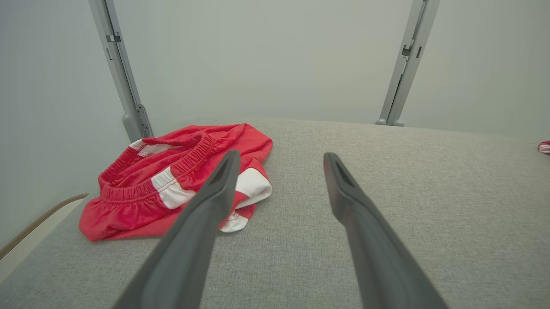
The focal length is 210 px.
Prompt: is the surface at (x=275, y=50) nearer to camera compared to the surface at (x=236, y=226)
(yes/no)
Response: no

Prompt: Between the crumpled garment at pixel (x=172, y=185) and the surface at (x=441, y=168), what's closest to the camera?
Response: the crumpled garment at pixel (x=172, y=185)

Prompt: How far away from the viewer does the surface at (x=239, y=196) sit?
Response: 21.0 cm

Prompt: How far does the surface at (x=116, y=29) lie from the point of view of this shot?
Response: 69.8 cm

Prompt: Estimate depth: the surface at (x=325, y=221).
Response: 22.8 cm

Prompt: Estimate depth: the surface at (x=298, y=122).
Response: 45.6 cm

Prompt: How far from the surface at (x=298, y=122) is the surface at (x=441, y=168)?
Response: 26.0 cm

